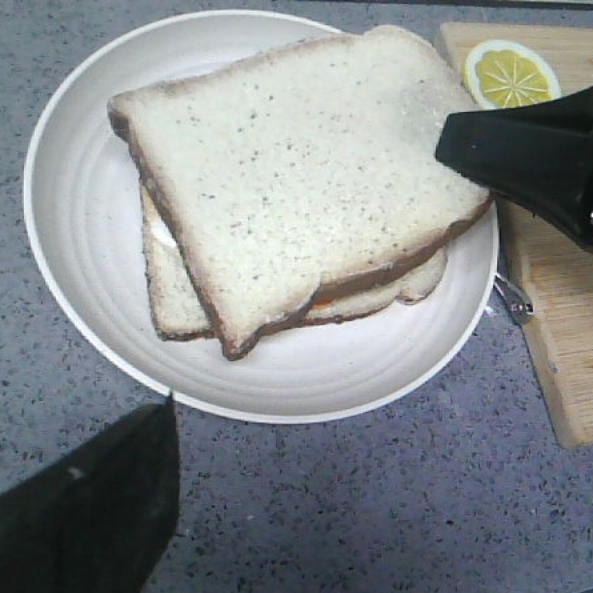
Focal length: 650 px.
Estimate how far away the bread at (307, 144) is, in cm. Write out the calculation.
Physical size: about 10.6 cm
Edges: (263, 53), (376, 285)
Apparent size = sqrt((376 - 263)^2 + (285 - 53)^2) = 258 px
Distance from the camera = focal length * physical size / apparent size = 650 * 10.6 / 258 = 26.7 cm
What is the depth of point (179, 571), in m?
0.234
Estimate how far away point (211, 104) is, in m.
0.250
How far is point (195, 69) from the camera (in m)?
0.308
